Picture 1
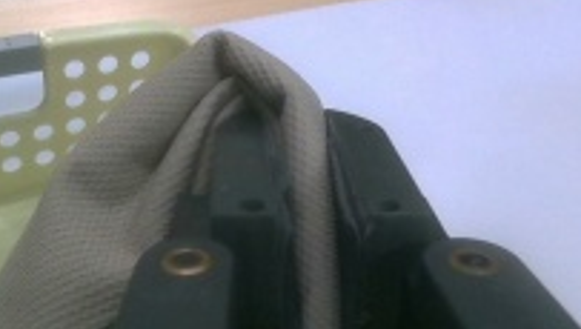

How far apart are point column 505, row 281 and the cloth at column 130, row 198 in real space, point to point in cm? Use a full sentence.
distance from point column 505, row 281 to the cloth at column 130, row 198 is roughly 6.0 cm
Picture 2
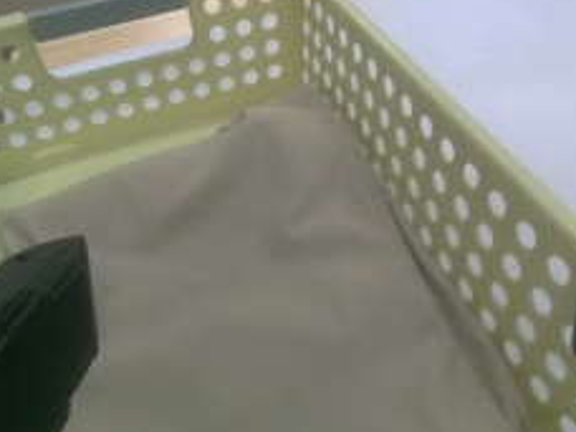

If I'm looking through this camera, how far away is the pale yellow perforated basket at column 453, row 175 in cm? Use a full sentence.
The scene depth at the pale yellow perforated basket at column 453, row 175 is 20.1 cm.
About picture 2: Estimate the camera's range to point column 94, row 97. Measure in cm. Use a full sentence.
In camera coordinates, point column 94, row 97 has a depth of 29.7 cm.
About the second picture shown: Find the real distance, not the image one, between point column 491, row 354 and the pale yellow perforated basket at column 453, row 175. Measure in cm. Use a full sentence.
A straight line from point column 491, row 354 to the pale yellow perforated basket at column 453, row 175 would be 6.5 cm long.
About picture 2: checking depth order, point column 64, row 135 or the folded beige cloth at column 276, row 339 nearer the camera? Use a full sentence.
The nearer to the camera, of point column 64, row 135 and the folded beige cloth at column 276, row 339, is the folded beige cloth at column 276, row 339.
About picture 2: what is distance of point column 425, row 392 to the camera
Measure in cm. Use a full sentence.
From where the picture was taken, point column 425, row 392 is about 18.6 cm away.
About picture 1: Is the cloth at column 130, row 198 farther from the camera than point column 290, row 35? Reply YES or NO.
NO
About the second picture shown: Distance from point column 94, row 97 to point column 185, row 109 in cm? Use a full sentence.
The distance separating point column 185, row 109 and point column 94, row 97 is roughly 5.1 cm.
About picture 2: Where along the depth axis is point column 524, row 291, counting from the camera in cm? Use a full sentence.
Point column 524, row 291 appears at a camera distance of 17.8 cm.
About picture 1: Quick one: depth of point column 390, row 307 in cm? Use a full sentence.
Point column 390, row 307 sits 8.0 cm from the camera.
